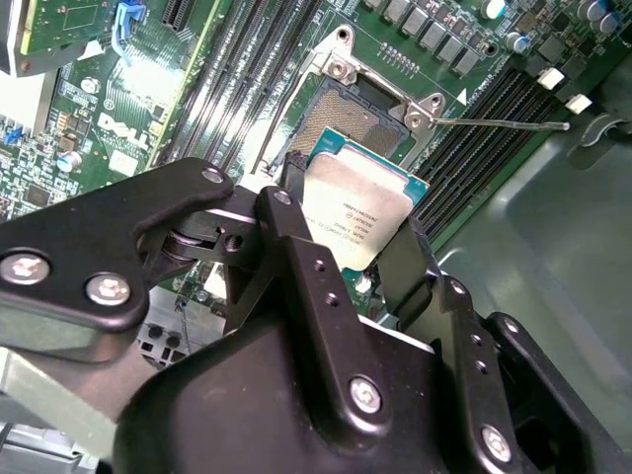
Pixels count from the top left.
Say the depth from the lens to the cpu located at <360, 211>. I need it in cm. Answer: 14.7 centimeters from the camera.
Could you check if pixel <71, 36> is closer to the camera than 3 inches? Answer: No
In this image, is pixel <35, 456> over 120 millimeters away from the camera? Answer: Yes
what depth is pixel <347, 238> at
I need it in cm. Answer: 15.2 centimeters from the camera.
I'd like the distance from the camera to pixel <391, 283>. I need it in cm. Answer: I'd estimate 14.0 centimeters.
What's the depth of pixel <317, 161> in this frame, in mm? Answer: Looks like 140 millimeters.
